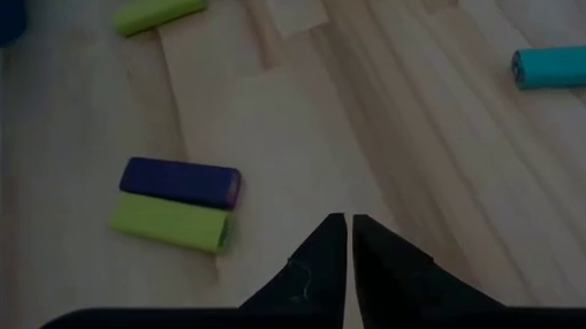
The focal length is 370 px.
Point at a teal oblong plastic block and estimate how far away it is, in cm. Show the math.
Pixel: (560, 67)
Endpoints: (580, 46), (582, 85)
Apparent span = √((582 − 580)² + (85 − 46)²) = 39 px
Physical span ≈ 2.5 cm
Distance from the camera = focal length × physical span ÷ apparent span = 370 × 2.5 ÷ 39 = 23.7 cm
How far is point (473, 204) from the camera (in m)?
0.221
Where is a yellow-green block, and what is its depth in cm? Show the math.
Pixel: (174, 222)
Endpoints: (166, 242), (174, 202)
Apparent span = √((174 − 166)² + (242 − 202)²) = 41 px
Physical span ≈ 2.5 cm
Distance from the camera = focal length × physical span ÷ apparent span = 370 × 2.5 ÷ 41 = 22.6 cm
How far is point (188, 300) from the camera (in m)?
0.218
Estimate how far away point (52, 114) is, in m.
0.289
